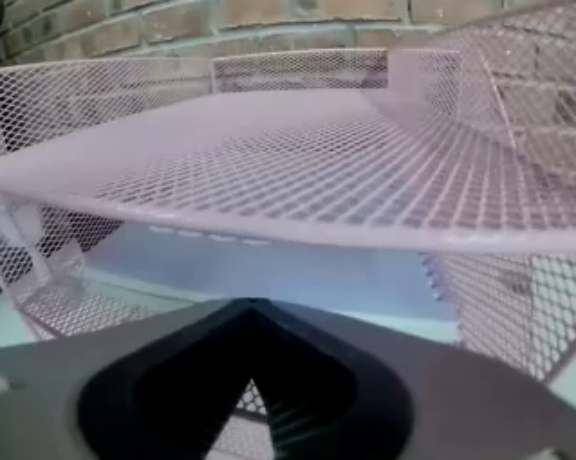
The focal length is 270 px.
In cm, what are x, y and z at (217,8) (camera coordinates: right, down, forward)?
(-8.5, -28.1, 26.7)

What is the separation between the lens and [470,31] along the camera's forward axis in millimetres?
241

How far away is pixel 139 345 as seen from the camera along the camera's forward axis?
0.229 feet

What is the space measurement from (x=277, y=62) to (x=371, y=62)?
0.116 meters

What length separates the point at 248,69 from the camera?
12.11 inches

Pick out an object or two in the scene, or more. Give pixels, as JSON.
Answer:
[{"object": "notebook", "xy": [269, 269]}]

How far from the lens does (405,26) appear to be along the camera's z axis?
0.254 m

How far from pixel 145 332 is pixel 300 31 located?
1.117 ft

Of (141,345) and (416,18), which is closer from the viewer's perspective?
(141,345)

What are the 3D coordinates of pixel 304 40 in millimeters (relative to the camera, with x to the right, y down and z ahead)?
(26, -227, 280)

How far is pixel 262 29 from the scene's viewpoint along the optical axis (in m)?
0.278

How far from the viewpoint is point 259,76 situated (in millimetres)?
312

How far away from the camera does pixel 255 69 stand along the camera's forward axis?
0.307 meters

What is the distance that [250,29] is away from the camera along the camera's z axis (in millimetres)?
280

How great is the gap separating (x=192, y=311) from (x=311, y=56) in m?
0.314

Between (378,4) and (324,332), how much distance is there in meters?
0.342

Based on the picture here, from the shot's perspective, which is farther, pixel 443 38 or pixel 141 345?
pixel 443 38
